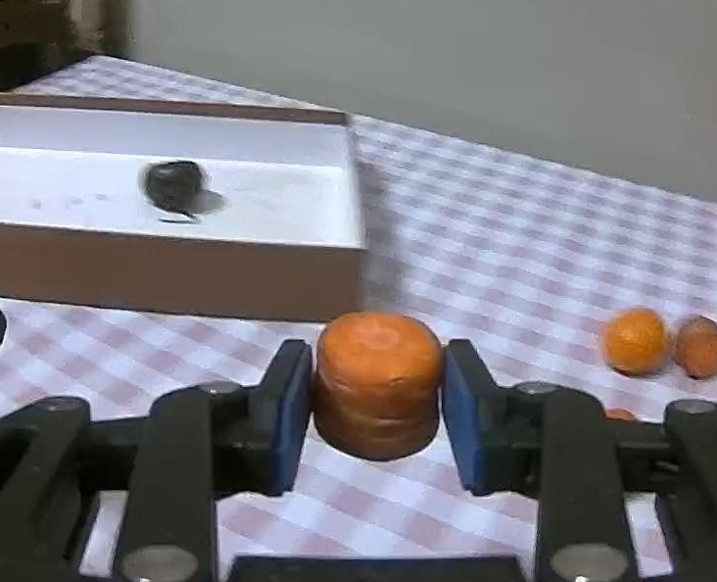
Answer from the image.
**Question:** Not the pixel distance, the real one: how far is point column 420, row 229 from point column 496, row 74?
**Answer:** Just about 9.1 inches.

**Question:** Not the pixel distance, the real one: how far is point column 148, row 319 from point column 244, row 224?
**Answer:** Just about 4.6 inches.

**Question:** Not the pixel distance, the real one: how far is point column 687, row 70 from point column 617, row 492?
**Answer:** Just about 22.8 inches.

**Question:** How far back from the lens is point column 420, row 229?
**Answer:** I'd say 19.3 inches.

**Question:** Checking: how far is point column 496, row 74 from my camera right now?
**Answer:** It's 25.1 inches away.

**Question:** Depth to point column 687, row 70, please.
**Answer:** Close to 21.8 inches.

